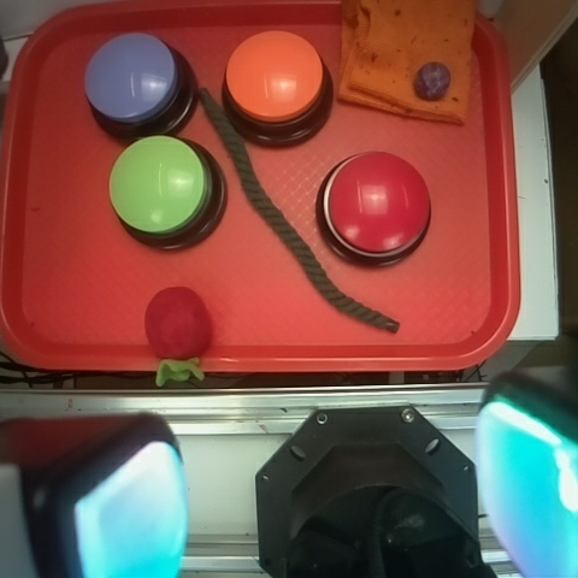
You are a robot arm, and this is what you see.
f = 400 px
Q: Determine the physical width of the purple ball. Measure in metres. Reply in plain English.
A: The span of the purple ball from edge to edge is 0.026 meters.
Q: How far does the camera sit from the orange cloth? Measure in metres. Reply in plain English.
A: The orange cloth appears at a camera distance of 0.299 meters.
